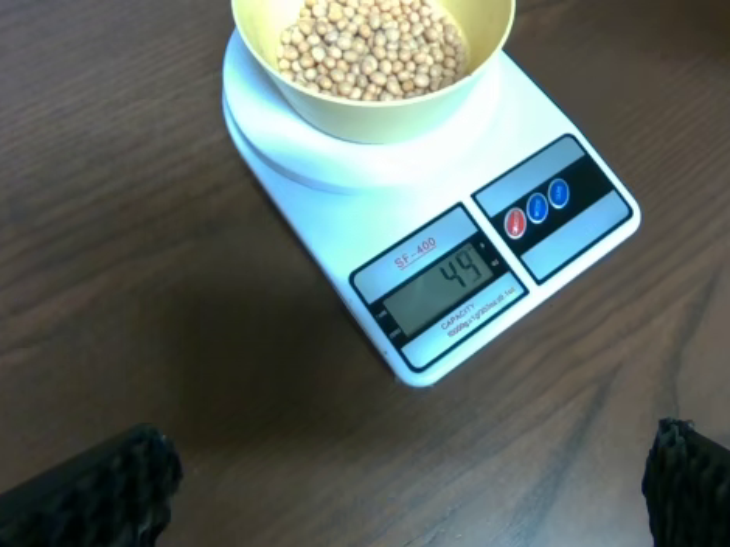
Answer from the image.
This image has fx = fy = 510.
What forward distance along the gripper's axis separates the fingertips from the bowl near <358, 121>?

Around 14.6 cm

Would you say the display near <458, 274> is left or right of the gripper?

Right

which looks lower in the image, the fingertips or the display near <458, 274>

The fingertips

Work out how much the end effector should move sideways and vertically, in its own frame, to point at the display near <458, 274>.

Right: 2.1 cm and down: 3.0 cm

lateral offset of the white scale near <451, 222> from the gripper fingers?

Right: 1.8 cm

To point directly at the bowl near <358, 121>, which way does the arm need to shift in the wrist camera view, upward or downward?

Up

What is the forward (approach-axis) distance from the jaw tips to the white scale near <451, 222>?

Around 16.1 cm

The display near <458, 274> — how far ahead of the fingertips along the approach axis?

Around 14.5 cm

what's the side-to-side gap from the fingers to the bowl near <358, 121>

Left: 2.3 cm

